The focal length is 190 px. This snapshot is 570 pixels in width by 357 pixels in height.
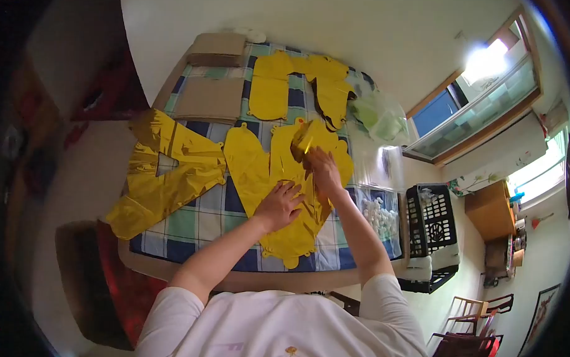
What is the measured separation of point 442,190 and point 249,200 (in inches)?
33.81

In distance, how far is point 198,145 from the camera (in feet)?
1.548

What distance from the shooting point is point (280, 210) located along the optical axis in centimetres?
43.6

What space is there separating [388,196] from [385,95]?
36.3 cm

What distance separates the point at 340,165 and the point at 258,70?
1.489ft

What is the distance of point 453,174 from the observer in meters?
1.782

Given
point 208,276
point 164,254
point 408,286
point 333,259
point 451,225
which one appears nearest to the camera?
point 208,276

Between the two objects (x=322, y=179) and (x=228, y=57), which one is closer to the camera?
(x=322, y=179)

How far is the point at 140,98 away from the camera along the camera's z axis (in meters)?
0.825

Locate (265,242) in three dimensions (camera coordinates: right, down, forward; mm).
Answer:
(-48, 154, 448)

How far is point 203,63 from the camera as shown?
56.0 centimetres

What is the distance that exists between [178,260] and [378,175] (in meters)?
0.654

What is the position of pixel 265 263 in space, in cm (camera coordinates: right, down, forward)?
(-4.7, 20.3, 42.4)

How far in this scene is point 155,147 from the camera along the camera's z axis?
1.440ft

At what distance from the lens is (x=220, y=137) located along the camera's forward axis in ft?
1.626

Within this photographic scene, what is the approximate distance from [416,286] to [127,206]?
3.142 ft

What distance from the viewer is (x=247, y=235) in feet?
1.264

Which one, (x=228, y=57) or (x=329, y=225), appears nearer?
(x=329, y=225)

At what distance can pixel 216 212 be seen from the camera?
0.432 metres

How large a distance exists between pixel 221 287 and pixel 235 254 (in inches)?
4.62

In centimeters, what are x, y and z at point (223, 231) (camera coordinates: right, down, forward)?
(-14.7, 12.7, 42.9)

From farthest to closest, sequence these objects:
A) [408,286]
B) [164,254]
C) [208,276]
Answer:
[408,286]
[164,254]
[208,276]

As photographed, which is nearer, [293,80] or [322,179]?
[322,179]
